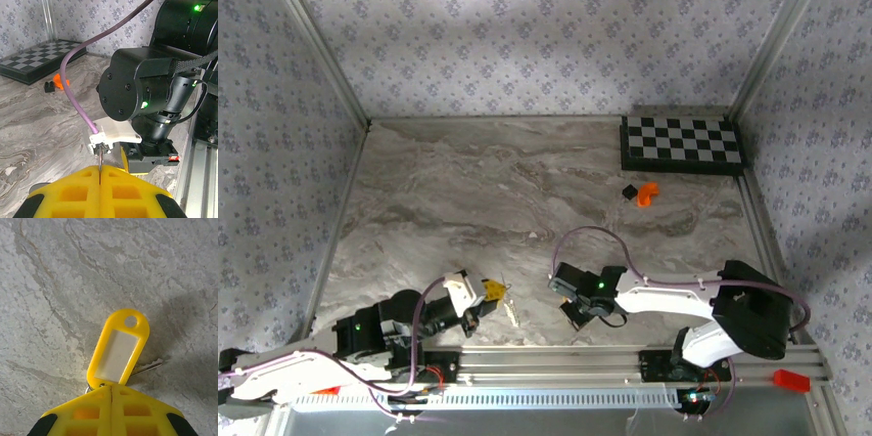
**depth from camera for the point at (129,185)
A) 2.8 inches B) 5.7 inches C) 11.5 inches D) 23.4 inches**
A) 2.8 inches

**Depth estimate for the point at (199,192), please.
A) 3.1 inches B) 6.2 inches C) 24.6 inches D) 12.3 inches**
D) 12.3 inches

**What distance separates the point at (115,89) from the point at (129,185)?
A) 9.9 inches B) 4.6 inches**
B) 4.6 inches

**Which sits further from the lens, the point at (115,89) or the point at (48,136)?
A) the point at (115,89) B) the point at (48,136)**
B) the point at (48,136)

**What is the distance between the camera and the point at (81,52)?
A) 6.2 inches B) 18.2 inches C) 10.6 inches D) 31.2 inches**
D) 31.2 inches

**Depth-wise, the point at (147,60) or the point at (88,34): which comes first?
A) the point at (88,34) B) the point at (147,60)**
B) the point at (147,60)

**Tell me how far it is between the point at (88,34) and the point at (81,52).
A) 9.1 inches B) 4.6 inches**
B) 4.6 inches

